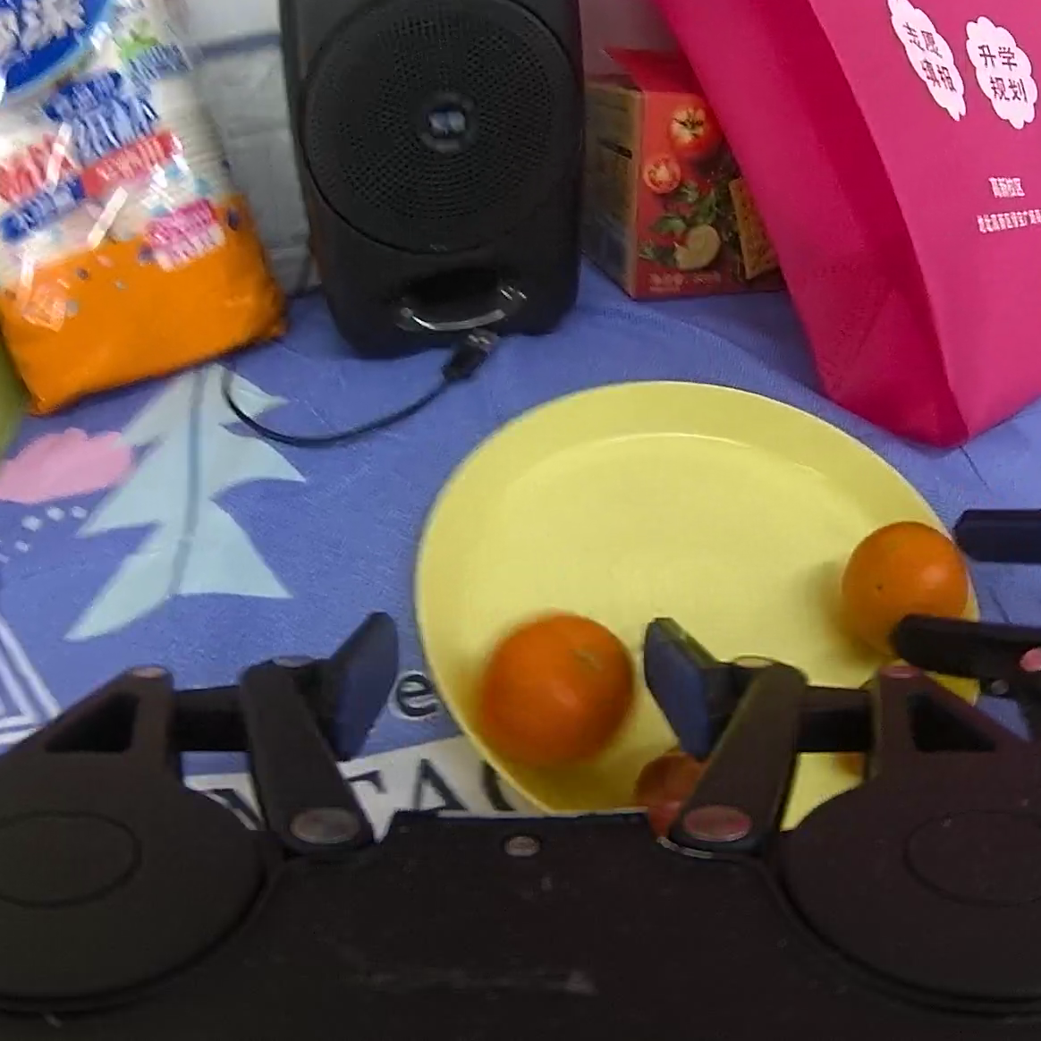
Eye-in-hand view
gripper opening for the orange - 4 centimeters
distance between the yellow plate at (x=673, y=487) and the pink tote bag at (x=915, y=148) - 18 centimeters
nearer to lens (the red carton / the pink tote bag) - the pink tote bag
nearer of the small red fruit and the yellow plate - the small red fruit
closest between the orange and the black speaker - the orange
